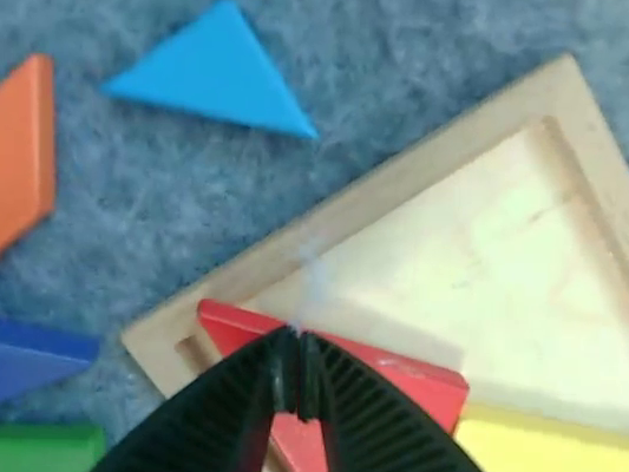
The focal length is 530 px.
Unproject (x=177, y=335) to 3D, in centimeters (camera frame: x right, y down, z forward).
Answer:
(-3.2, 2.4, 12.7)

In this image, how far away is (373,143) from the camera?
12.4 cm

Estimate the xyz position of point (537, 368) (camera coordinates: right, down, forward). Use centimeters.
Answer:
(5.7, 3.4, 13.5)

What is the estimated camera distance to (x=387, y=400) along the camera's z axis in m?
0.097

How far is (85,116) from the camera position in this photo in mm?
123

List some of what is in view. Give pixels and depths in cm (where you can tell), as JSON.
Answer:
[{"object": "red triangle", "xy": [411, 387]}, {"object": "wooden tray", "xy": [411, 178], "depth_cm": 11.7}]

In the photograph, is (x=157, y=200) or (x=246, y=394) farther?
(x=157, y=200)

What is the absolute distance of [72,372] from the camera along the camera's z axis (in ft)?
0.429

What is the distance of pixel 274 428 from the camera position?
13.3 cm

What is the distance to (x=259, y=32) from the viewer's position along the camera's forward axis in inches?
4.66

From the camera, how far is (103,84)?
114 mm

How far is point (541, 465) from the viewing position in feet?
0.436

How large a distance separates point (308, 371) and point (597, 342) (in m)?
0.076

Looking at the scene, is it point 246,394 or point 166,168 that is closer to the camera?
point 246,394

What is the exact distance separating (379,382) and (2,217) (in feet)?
0.292

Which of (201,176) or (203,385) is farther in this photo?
(201,176)

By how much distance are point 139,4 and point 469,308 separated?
0.338 feet

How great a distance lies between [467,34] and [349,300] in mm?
67
